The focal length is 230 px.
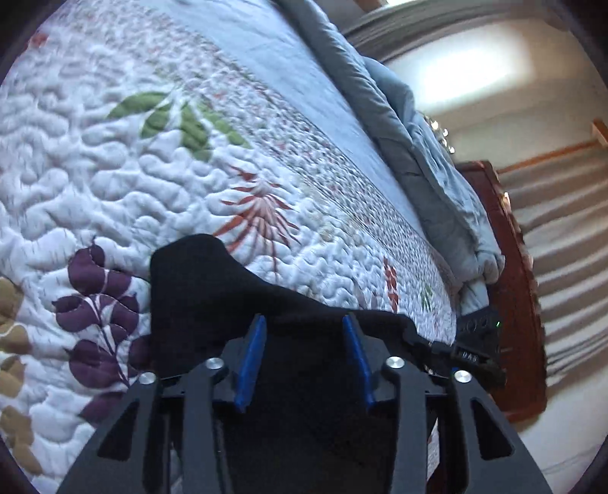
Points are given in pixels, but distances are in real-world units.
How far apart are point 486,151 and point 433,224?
1471mm

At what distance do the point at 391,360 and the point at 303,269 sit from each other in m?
0.139

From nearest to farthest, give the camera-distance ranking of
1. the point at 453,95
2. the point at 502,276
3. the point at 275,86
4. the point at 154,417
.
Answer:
the point at 154,417
the point at 275,86
the point at 502,276
the point at 453,95

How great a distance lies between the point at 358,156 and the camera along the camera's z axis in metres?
0.478

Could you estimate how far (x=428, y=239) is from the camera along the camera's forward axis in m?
0.744

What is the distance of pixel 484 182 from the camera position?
1272 mm

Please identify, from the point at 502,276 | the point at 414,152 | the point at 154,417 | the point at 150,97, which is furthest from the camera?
the point at 502,276

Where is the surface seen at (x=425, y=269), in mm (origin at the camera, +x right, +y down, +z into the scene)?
(337, 29, 588)

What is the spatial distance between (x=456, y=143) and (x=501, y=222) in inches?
35.78

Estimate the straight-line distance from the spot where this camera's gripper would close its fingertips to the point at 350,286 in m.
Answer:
0.142

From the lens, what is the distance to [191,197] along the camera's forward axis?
13.8 centimetres

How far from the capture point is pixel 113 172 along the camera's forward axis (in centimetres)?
9.3

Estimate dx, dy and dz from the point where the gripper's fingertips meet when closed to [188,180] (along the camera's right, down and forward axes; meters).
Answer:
(-0.078, -0.088, 0.008)

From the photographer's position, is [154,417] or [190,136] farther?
[190,136]

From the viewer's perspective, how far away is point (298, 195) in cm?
24.5

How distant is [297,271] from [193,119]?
16.1 cm

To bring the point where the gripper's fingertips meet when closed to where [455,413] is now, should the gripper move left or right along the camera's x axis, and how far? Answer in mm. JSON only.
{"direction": "right", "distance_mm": 47}

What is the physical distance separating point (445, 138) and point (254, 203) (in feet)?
6.572

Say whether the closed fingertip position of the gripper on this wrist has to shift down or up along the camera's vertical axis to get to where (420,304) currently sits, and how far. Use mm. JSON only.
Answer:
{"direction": "down", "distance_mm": 71}

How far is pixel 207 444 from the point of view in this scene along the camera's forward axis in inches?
1.59

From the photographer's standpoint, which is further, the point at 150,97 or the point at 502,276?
the point at 502,276

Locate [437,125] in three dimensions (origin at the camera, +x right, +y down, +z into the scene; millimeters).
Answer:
(1107, -1103, 1467)

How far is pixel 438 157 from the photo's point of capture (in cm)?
74.5

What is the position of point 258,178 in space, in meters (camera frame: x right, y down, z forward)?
(-0.041, -0.073, 0.201)

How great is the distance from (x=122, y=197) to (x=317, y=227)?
0.628 feet

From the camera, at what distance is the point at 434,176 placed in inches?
26.26
